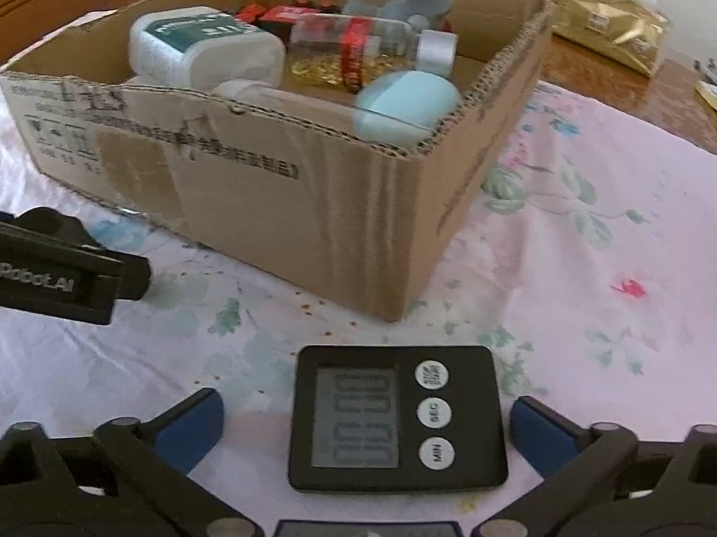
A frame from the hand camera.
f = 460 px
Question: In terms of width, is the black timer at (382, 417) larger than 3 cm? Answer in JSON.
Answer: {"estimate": true}

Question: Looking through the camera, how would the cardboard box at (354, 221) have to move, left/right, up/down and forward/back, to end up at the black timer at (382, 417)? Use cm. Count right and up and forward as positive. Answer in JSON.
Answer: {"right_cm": 0.8, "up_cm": -6.0, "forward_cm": 0.9}

